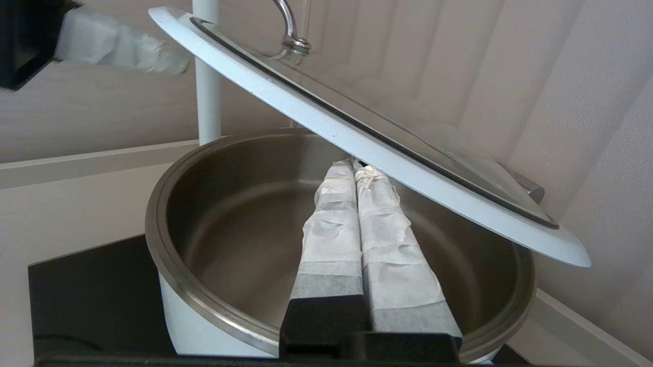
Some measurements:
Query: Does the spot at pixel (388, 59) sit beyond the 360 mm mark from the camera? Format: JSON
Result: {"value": true}
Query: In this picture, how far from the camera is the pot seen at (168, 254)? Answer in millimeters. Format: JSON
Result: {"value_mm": 216}
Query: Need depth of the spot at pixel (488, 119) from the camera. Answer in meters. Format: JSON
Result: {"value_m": 0.409}
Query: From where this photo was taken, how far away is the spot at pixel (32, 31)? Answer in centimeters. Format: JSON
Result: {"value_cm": 18.6}
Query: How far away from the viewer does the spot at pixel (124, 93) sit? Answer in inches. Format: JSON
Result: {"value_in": 19.8}
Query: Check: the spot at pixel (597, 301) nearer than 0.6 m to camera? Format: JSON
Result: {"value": true}
